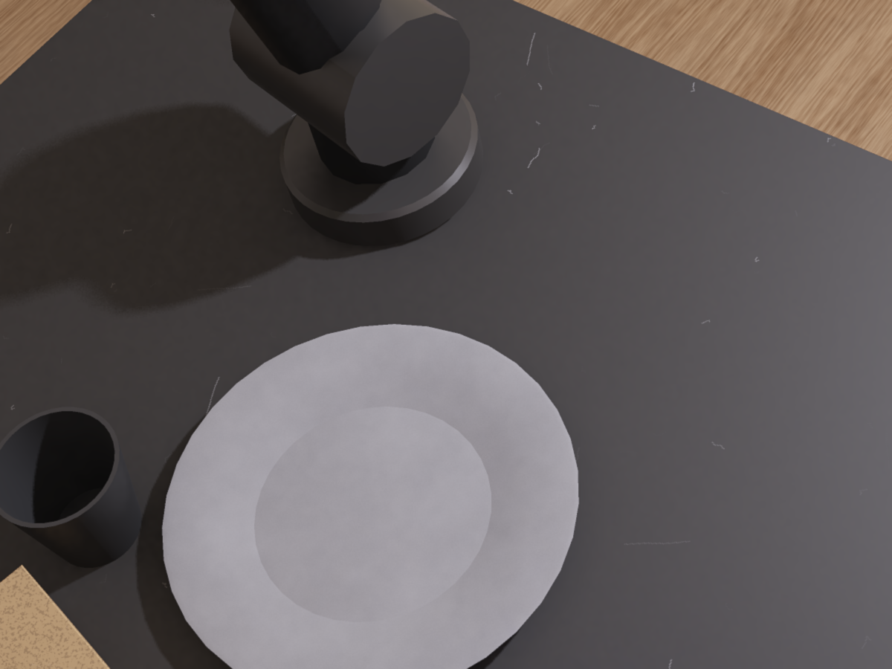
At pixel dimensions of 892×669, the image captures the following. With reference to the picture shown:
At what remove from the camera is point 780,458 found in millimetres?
986

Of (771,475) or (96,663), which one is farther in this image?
(771,475)

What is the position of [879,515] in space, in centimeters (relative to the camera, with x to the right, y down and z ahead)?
(25.7, 10.7, 95.4)

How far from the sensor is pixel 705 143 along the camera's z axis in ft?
3.725

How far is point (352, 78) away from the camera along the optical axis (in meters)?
0.997

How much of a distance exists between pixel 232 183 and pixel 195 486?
264 millimetres

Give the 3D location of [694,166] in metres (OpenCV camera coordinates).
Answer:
(0.174, -0.117, 1.125)

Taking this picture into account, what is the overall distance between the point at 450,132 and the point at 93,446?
332 mm

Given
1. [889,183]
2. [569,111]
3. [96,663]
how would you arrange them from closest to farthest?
[96,663] < [889,183] < [569,111]

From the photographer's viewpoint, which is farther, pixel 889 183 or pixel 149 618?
pixel 889 183

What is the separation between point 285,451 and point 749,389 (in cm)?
30.0

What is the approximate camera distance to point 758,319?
104.5cm

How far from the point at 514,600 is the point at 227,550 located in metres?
0.187

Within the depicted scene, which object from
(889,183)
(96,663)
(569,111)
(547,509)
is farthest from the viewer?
(569,111)

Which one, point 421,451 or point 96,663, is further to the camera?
point 421,451

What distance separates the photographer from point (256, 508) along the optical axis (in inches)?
40.30

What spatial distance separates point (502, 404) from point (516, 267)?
118mm

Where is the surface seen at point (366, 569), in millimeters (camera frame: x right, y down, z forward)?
(-49, 144, 986)

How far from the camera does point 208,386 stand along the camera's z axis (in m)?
1.089

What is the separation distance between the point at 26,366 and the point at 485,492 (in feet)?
1.145

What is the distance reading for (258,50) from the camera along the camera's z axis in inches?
41.38

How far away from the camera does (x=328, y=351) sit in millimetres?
1069

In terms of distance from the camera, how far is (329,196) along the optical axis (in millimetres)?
1120
